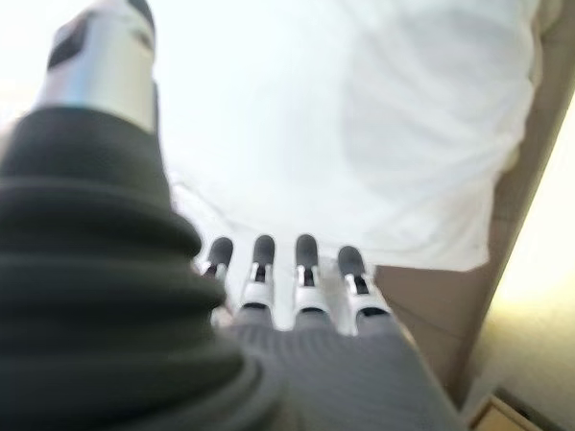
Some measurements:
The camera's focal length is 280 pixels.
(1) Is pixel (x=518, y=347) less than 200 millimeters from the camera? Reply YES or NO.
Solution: NO
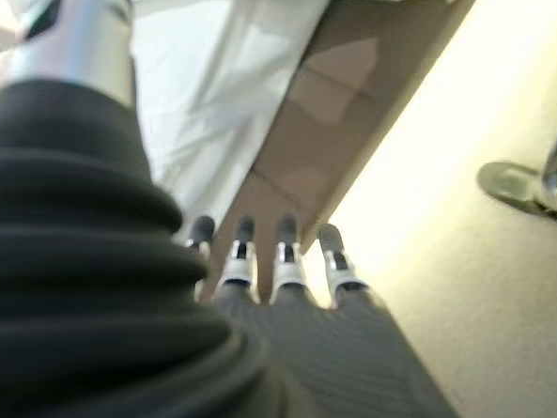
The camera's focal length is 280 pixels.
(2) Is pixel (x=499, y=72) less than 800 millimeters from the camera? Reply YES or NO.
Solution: YES
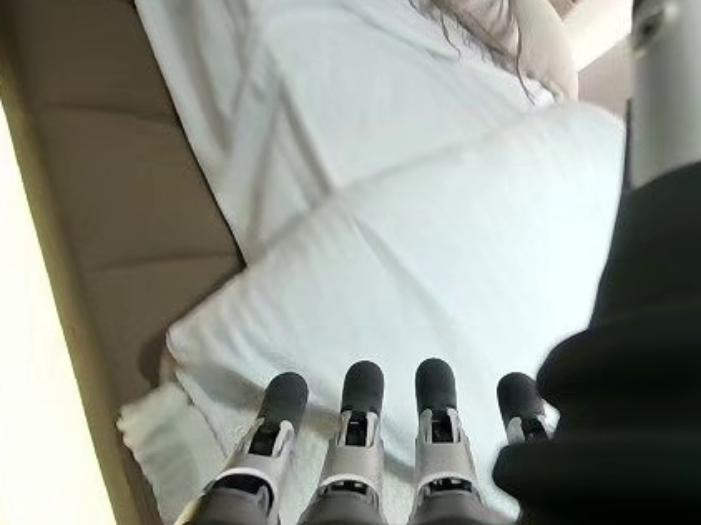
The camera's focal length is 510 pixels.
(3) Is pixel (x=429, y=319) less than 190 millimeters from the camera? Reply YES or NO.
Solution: NO
